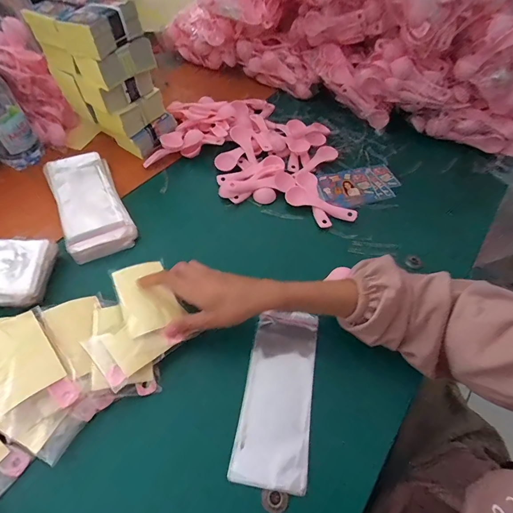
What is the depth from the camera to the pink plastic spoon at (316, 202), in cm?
51.6
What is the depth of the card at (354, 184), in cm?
55.5
